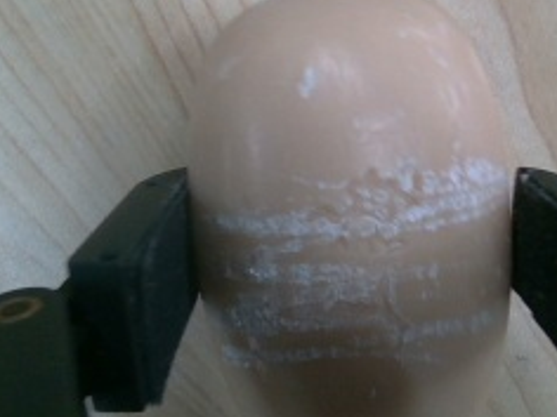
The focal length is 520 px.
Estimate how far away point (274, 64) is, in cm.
7.5
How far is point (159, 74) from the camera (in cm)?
10.1
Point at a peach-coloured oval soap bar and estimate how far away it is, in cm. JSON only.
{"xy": [350, 156], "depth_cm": 7.2}
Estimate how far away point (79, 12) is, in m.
0.098
